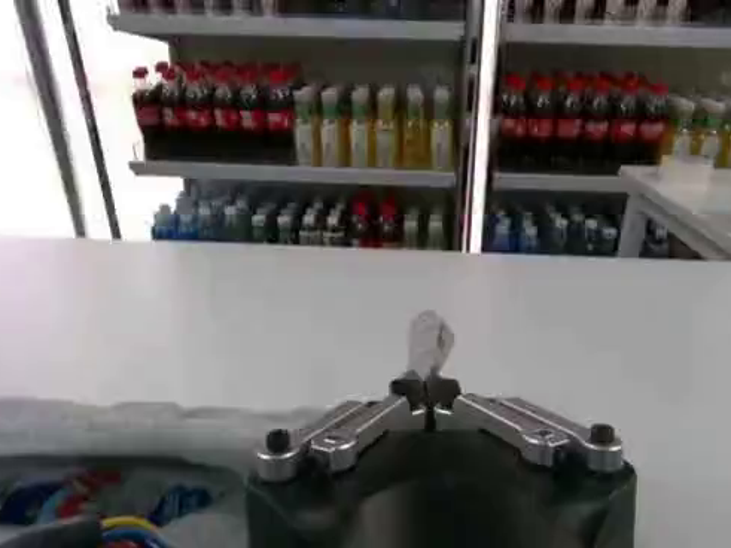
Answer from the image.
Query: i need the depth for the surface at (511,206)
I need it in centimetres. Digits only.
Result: 148.5
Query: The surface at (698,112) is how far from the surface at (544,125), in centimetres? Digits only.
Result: 39.1
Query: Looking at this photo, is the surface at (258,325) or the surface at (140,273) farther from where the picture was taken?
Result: surface at (140,273)
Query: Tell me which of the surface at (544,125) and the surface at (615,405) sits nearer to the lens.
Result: surface at (615,405)
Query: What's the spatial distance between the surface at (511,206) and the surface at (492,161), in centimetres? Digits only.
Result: 34.2
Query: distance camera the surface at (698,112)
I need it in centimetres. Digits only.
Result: 117.1
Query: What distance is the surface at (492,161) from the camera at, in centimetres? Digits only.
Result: 118.1
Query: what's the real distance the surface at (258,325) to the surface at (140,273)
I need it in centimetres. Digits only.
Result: 18.7
